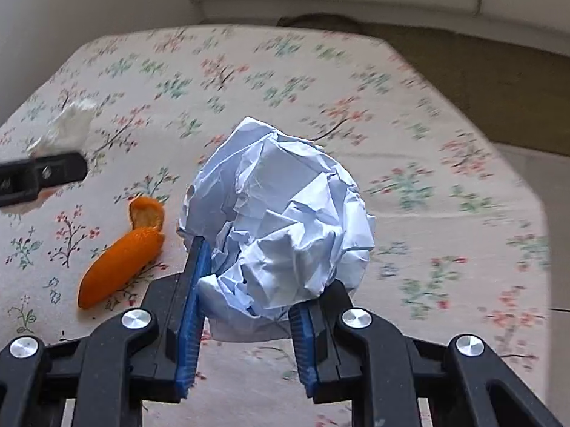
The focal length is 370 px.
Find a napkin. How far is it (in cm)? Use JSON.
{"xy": [282, 217], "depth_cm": 10.3}
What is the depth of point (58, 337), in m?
0.219
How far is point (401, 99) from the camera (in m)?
0.326
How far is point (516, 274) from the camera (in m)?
0.189
